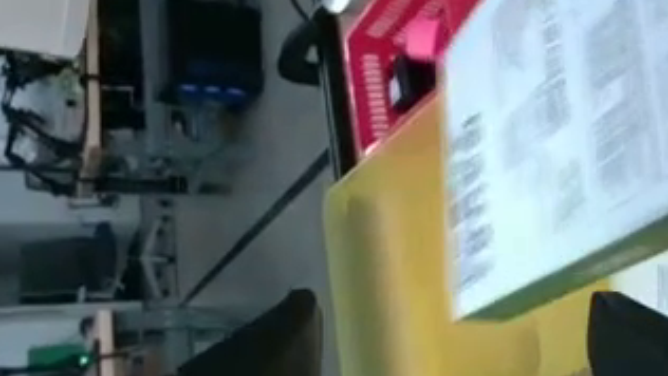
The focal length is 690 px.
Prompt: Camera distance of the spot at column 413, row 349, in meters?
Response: 0.572 m

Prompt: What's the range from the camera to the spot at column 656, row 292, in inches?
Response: 13.0 in

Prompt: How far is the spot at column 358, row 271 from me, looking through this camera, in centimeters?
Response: 58.9 cm

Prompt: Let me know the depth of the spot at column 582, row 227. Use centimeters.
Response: 12.1 cm

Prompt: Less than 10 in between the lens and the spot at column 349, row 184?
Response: no

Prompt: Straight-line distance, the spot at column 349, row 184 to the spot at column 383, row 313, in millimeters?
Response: 116 mm

